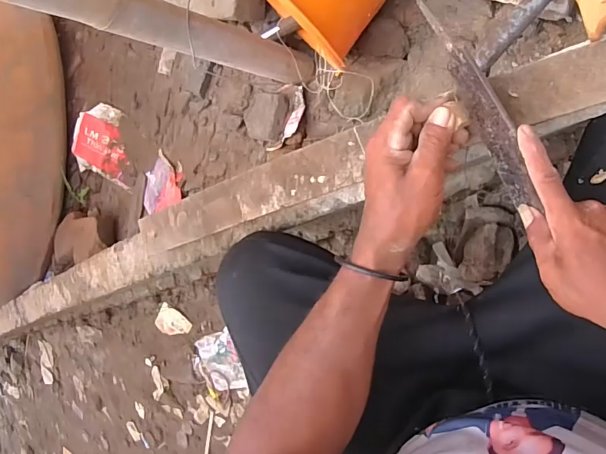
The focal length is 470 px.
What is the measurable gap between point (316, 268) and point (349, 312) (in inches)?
5.35

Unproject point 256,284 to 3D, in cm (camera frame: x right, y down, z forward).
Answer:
(-5.0, 6.1, 50.3)

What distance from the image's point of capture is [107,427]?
1.42 metres

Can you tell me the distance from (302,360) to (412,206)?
0.15m

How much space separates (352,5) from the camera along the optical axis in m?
0.51

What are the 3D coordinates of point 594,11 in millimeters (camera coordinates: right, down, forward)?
(271, -207, 353)

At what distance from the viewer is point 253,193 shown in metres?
0.54

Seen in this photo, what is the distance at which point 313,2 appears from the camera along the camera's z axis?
49.0cm

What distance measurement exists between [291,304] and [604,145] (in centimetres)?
35.4

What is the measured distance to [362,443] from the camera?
482mm

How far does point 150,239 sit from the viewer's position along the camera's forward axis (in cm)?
64.9

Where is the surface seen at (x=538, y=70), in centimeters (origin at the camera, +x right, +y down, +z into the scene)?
(20.4, -13.8, 36.1)

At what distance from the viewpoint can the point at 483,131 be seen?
0.38 meters

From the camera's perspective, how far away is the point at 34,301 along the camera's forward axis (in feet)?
3.17

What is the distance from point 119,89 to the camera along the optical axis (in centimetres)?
98.2
